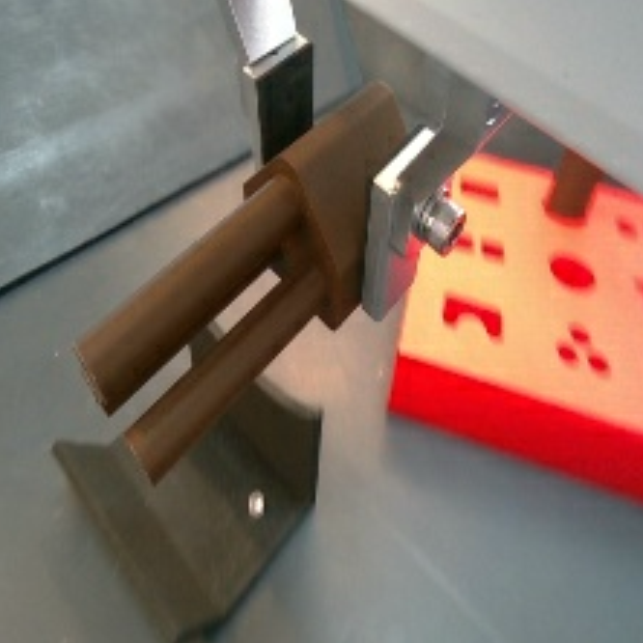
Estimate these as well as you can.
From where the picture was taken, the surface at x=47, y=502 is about 27.8 centimetres away.
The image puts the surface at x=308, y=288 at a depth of 12.8 centimetres.
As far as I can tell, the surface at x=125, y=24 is 45.8 centimetres from the camera.
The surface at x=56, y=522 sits 27.2 centimetres from the camera.
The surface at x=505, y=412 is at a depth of 30.3 centimetres.
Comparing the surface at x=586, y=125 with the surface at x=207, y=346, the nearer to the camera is the surface at x=586, y=125.
